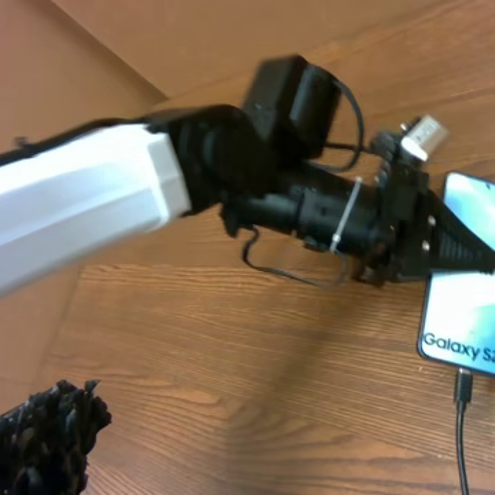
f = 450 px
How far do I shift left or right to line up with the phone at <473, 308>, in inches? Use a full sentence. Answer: The off-center distance of the phone at <473, 308> from the gripper centerline is 4.9 in right.
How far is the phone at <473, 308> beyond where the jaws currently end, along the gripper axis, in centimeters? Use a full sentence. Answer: Along the gripper's pointing direction, the phone at <473, 308> lies ahead of the fingertips by 22.8 cm.
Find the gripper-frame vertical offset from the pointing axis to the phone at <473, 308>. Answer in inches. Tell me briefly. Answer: Shift 4.7 in down.
